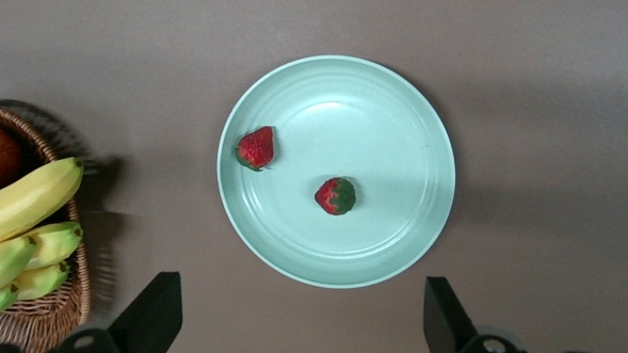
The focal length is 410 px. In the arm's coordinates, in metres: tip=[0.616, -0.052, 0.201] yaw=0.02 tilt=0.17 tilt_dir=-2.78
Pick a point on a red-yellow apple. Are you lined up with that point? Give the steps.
Red-yellow apple: at (2, 149)
Where the gripper would land: (352, 184)
Offset right in the image ≈ -0.317 m
Offset up in the image ≈ 0.031 m
Image right, in the arm's axes = (cos(yaw), sin(yaw)) = (cos(0.02), sin(0.02)) = (1.000, 0.020)
Image up, in the arm's axes = (-sin(yaw), cos(yaw)) = (-0.020, 1.000)
Move = offset right × image right + offset up × image up = -0.317 × (1.000, 0.020) + 0.031 × (-0.020, 1.000) = (-0.318, 0.025) m
Goal = tip + move = (0.616, -0.052) + (-0.318, 0.025) = (0.298, -0.027) m
Length of the move = √((-0.318)² + 0.025²) = 0.319 m
Lined up (within 0.02 m)? 0.319 ≥ 0.02, so no
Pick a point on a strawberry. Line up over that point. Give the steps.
Strawberry: at (334, 196)
Where the gripper would land: (352, 184)
Offset right in the image ≈ -0.013 m
Offset up in the image ≈ -0.007 m
Image right, in the arm's axes = (cos(yaw), sin(yaw)) = (cos(0.02), sin(0.02)) = (1.000, 0.020)
Image up, in the arm's axes = (-sin(yaw), cos(yaw)) = (-0.020, 1.000)
Move = offset right × image right + offset up × image up = -0.013 × (1.000, 0.020) + (-0.007) × (-0.020, 1.000) = (-0.013, -0.007) m
Goal = tip + move = (0.616, -0.052) + (-0.013, -0.007) = (0.603, -0.059) m
Length of the move = √((-0.013)² + (-0.007)²) = 0.015 m
Lined up before moving (within 0.02 m)? 0.015 < 0.02, so yes
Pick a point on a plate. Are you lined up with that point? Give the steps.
Plate: at (345, 117)
Where the gripper would land: (352, 184)
Offset right in the image ≈ -0.006 m
Offset up in the image ≈ 0.055 m
Image right, in the arm's axes = (cos(yaw), sin(yaw)) = (cos(0.02), sin(0.02)) = (1.000, 0.020)
Image up, in the arm's axes = (-sin(yaw), cos(yaw)) = (-0.020, 1.000)
Move = offset right × image right + offset up × image up = -0.006 × (1.000, 0.020) + 0.055 × (-0.020, 1.000) = (-0.007, 0.055) m
Goal = tip + move = (0.616, -0.052) + (-0.007, 0.055) = (0.609, 0.003) m
Length of the move = √((-0.007)² + 0.055²) = 0.055 m
Lined up (within 0.02 m)? 0.055 ≥ 0.02, so no
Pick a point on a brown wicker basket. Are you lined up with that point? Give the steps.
Brown wicker basket: at (35, 324)
Where the gripper would land: (352, 184)
Offset right in the image ≈ -0.348 m
Offset up in the image ≈ -0.167 m
Image right, in the arm's axes = (cos(yaw), sin(yaw)) = (cos(0.02), sin(0.02)) = (1.000, 0.020)
Image up, in the arm's axes = (-sin(yaw), cos(yaw)) = (-0.020, 1.000)
Move = offset right × image right + offset up × image up = -0.348 × (1.000, 0.020) + (-0.167) × (-0.020, 1.000) = (-0.345, -0.174) m
Goal = tip + move = (0.616, -0.052) + (-0.345, -0.174) = (0.271, -0.226) m
Length of the move = √((-0.345)² + (-0.174)²) = 0.386 m
Lined up (within 0.02 m)? 0.386 ≥ 0.02, so no
